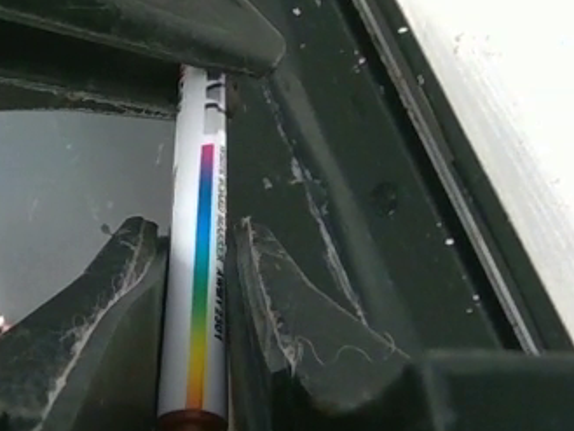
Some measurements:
Tell me which of the spot at (x=82, y=283) and the spot at (x=379, y=51) is more distant from the lens.
spot at (x=379, y=51)

For this image, determine the depth of the spot at (x=444, y=68). Answer in cm. Digits only.
31.3

In this image, is the spot at (x=377, y=328) over 20 cm away from the camera?
Yes.

What's the distance from my viewpoint to the spot at (x=241, y=205), in cm? Digits only.
41.4

At what distance from the camera does the spot at (x=53, y=159) appear, in cm? Digits only.
56.6

How far does the camera sit from the spot at (x=300, y=224), in cm? Digits only.
38.6

